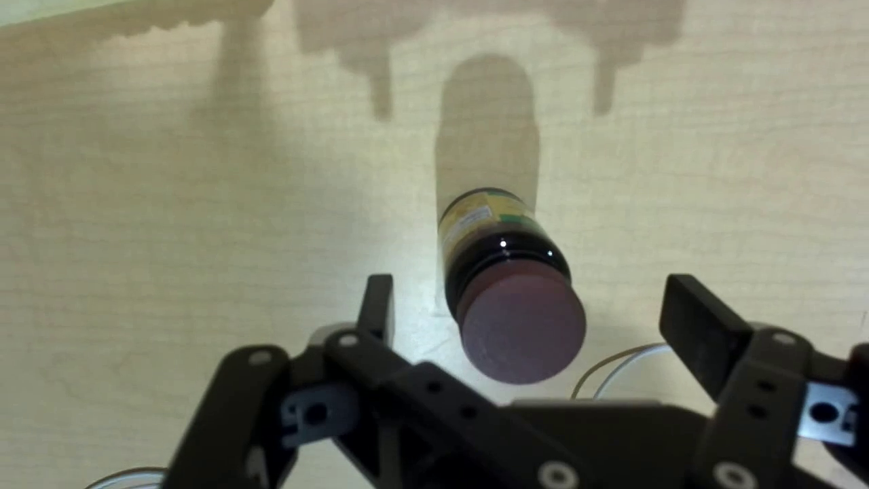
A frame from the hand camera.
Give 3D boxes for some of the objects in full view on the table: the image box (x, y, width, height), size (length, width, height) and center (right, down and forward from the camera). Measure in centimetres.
- brown bottle: [439, 188, 146, 196]; [4.5, 4.1, 9.3]; [2.5, 0.8, 20.0] cm

